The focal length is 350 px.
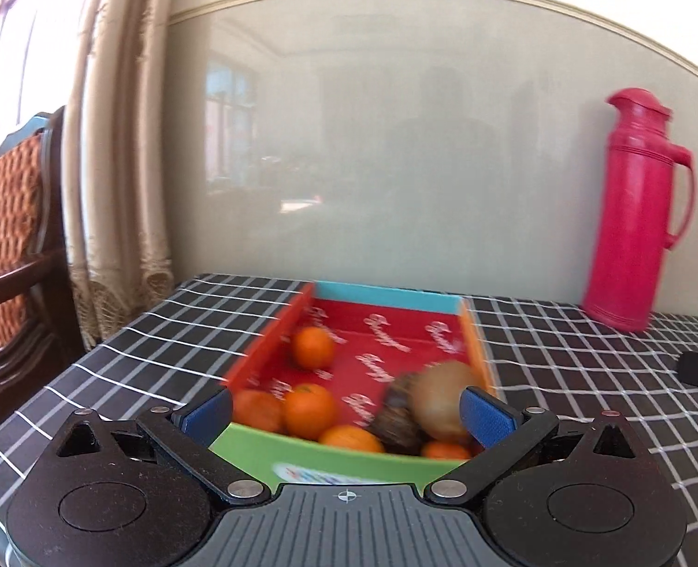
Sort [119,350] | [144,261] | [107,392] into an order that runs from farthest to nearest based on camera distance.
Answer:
[144,261]
[119,350]
[107,392]

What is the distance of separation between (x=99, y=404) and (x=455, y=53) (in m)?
0.655

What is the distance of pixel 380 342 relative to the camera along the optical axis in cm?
37.0

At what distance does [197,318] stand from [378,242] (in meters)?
0.310

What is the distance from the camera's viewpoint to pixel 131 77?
0.458 metres

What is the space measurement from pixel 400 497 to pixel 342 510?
12mm

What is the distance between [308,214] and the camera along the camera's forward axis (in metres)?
0.577

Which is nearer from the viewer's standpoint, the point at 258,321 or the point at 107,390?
the point at 107,390

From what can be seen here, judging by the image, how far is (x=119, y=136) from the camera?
18.89 inches

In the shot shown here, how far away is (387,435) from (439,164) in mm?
439

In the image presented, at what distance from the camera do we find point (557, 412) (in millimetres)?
254

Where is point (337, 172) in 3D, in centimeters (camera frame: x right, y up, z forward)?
(-1.8, 18.2, 54.8)

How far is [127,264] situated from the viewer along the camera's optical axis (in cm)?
55.1

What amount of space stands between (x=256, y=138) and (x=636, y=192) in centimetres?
61.7

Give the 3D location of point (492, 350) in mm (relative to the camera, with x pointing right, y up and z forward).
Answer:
(162, -74, 365)

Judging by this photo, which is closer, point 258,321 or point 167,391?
point 167,391

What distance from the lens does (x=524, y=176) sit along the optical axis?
0.494 m

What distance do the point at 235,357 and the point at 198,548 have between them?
30.5cm

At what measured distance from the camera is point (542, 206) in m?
0.501

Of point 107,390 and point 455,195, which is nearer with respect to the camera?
point 107,390

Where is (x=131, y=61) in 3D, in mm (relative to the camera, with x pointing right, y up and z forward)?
(-394, 414, 443)

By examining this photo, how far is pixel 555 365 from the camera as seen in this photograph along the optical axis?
0.330 metres

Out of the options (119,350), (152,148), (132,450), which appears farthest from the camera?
(152,148)
